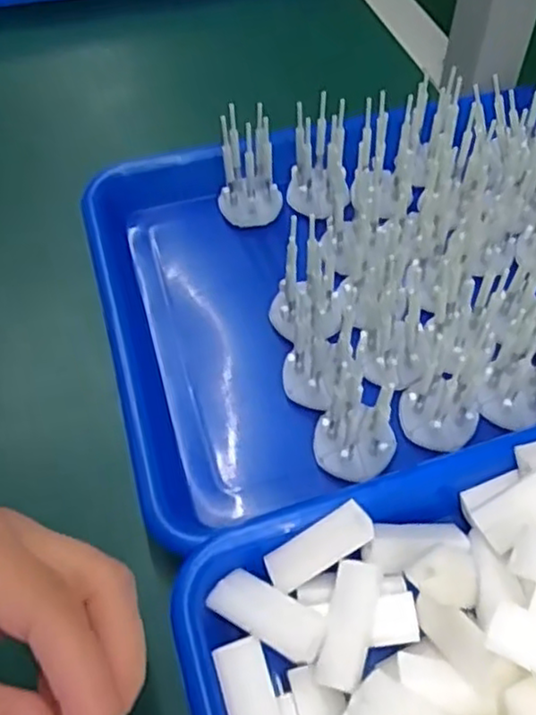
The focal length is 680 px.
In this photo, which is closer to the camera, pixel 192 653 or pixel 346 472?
pixel 192 653

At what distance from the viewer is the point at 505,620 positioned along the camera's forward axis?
24.1 centimetres

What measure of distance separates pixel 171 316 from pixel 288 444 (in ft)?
0.342

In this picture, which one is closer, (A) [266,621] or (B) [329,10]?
(A) [266,621]

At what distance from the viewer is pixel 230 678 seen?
0.872ft

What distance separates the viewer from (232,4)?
0.580m

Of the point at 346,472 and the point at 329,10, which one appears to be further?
the point at 329,10

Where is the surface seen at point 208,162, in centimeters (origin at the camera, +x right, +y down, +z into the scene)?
(-3.6, -12.3, 42.6)

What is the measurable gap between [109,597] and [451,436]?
7.22 inches

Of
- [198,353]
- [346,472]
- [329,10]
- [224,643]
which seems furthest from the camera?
[329,10]

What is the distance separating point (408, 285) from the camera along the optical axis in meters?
0.370

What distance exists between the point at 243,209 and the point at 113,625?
269mm

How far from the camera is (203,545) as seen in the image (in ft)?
0.945

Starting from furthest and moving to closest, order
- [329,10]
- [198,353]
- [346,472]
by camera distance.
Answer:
[329,10] > [198,353] > [346,472]

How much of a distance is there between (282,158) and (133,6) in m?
0.258

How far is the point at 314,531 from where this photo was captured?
0.938ft

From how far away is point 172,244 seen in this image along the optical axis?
1.440ft

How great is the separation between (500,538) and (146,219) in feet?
0.921

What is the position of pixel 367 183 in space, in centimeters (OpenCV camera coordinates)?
(6.3, -11.0, 41.7)

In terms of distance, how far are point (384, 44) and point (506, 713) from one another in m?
0.514

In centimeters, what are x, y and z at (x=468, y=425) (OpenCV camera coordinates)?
(10.0, 3.3, 33.4)

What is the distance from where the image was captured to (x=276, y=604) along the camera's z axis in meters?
0.276

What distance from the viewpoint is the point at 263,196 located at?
417mm
